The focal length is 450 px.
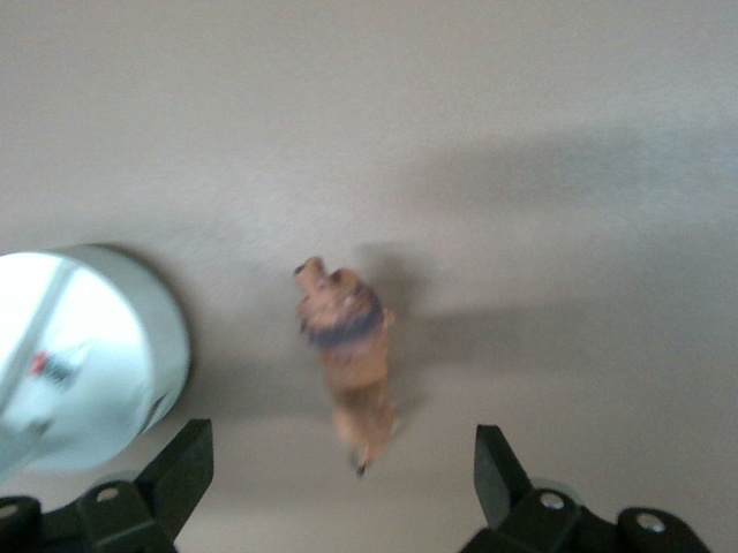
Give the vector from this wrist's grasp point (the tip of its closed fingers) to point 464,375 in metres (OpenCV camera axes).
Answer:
(0.060, -0.012, 0.076)

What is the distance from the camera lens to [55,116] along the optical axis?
238 millimetres

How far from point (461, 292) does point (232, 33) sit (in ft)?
0.575

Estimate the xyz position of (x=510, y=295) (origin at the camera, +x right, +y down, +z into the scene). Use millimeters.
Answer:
(71, 7, 231)

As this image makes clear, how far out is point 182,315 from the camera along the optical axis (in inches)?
9.85

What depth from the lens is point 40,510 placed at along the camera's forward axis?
104mm

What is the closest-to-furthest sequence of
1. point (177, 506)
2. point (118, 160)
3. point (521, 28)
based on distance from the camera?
point (177, 506), point (521, 28), point (118, 160)

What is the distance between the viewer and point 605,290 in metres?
0.226

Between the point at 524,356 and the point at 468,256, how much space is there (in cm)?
6.1

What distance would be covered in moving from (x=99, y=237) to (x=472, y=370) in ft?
0.714

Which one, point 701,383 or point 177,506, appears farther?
point 701,383

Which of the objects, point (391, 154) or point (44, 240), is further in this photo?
point (44, 240)

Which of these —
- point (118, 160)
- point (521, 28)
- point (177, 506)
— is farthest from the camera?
point (118, 160)

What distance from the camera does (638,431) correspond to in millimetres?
236

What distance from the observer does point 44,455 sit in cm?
23.4

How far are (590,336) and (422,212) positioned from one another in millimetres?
109

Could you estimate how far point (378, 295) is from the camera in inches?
9.34

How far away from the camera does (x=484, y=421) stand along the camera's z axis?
243 mm

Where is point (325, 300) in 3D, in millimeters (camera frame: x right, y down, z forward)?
(-17, 7, 166)

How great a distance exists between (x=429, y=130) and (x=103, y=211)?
18.2cm

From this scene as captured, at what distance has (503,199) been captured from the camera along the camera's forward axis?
22.4cm

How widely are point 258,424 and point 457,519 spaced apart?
0.126 m

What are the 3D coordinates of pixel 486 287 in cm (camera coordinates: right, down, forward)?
(5.9, 0.3, 23.2)

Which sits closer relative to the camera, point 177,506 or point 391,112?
point 177,506

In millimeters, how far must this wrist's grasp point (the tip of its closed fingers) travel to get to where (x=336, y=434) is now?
93

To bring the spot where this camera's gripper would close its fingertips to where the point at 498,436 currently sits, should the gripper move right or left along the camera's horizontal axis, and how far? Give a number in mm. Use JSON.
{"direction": "right", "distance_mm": 50}

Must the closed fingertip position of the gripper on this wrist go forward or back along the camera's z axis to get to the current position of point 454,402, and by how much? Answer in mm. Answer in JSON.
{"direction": "forward", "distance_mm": 79}
